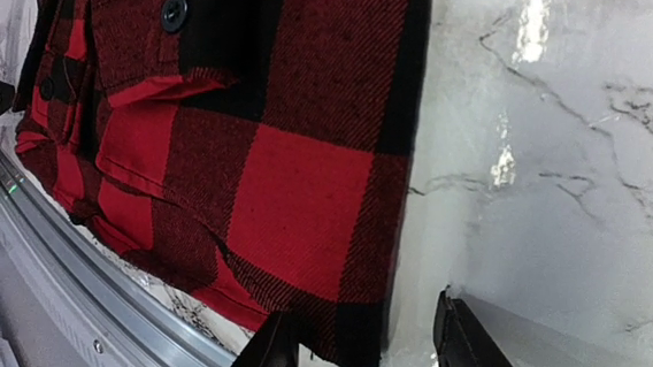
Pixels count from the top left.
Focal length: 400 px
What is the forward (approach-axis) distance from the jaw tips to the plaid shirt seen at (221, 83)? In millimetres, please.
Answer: 40 mm
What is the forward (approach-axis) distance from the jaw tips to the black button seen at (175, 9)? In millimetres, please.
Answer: 50 mm
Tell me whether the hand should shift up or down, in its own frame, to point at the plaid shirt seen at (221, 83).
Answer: up
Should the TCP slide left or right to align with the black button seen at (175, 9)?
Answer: left
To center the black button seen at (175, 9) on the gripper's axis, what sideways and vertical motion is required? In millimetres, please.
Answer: left by 56 mm; up by 72 mm
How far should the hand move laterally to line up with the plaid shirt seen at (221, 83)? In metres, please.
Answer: left by 0.040 m
